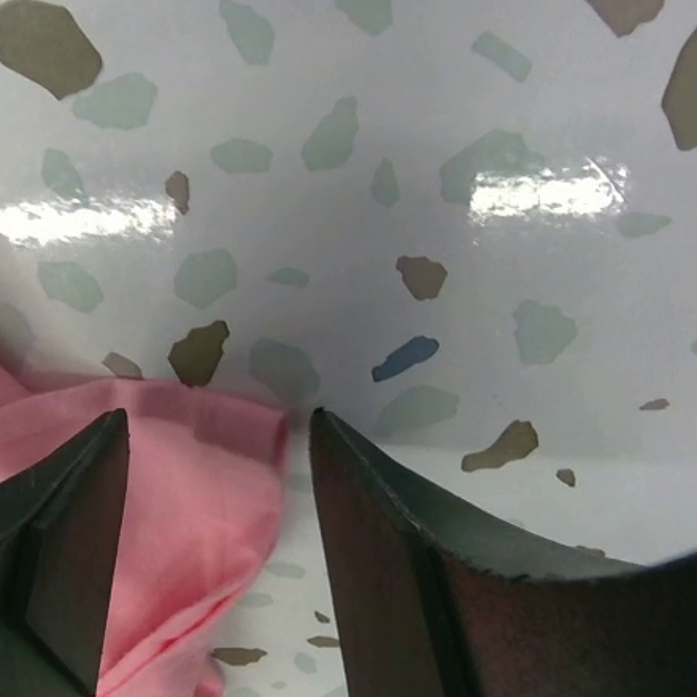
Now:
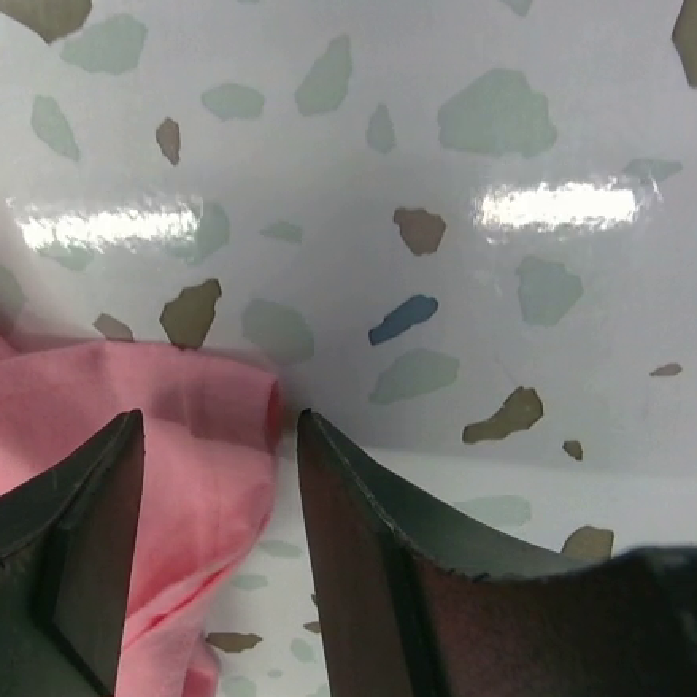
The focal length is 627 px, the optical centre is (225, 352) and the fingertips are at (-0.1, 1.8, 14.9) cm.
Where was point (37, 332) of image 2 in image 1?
[46, 370]
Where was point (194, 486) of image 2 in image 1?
[202, 515]
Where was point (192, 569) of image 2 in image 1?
[202, 594]
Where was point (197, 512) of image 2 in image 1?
[205, 539]
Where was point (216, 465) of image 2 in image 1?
[224, 496]
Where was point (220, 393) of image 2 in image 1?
[227, 427]
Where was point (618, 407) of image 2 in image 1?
[609, 438]
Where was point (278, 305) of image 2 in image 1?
[284, 345]
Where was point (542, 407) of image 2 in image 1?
[537, 438]
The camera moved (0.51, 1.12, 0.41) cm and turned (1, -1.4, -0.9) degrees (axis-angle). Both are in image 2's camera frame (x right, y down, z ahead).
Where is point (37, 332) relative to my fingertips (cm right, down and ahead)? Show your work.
In image 1: (46, 370)
Lens distortion: small
Without the rotation = (46, 370) rotated by (-1, 1.4, 0.9) degrees = (62, 378)
Shift in y = 378 - 332 = 46 px
Pixels from centre = 378 - 352 = 26 px
Depth = (focal length · move down - pixels from centre · move ahead) / shift = (627 · 1.12 - 26 · 0.41) / 46 = (702.24 - 10.66) / 46 = 691.58 / 46 = 15.0 cm
Right of the camera = (x - centre x) · depth / focal length = (37 - 225) · 15.0 / 627 = -4.5 cm
Down from the camera = (y - centre y) · depth / focal length = (332 - 352) · 15.0 / 627 = -0.5 cm
Offset = (right, down, depth) - fingertips = (-4.5, -0.5, 15.0) - (-0.1, 1.8, 14.9) = (-4.4, -2.3, 0.1) cm
Would closing now pinch that exact spot? no
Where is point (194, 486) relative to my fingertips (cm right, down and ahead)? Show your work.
In image 1: (202, 515)
Lens distortion: small
Without the rotation = (202, 515) rotated by (-1, 1.4, 0.9) degrees = (215, 526)
Shift in y = 526 - 486 = 40 px
Pixels from centre = 526 - 352 = 174 px
Depth = (focal length · move down - pixels from centre · move ahead) / shift = (627 · 1.12 - 174 · 0.41) / 40 = (702.24 - 71.34) / 40 = 630.9 / 40 = 15.8 cm
Right of the camera = (x - centre x) · depth / focal length = (194 - 225) · 15.8 / 627 = -0.8 cm
Down from the camera = (y - centre y) · depth / focal length = (486 - 352) · 15.8 / 627 = 3.4 cm
Offset = (right, down, depth) - fingertips = (-0.8, 3.4, 15.8) - (-0.1, 1.8, 14.9) = (-0.7, 1.6, 0.9) cm
Would closing now pinch that exact spot? maybe
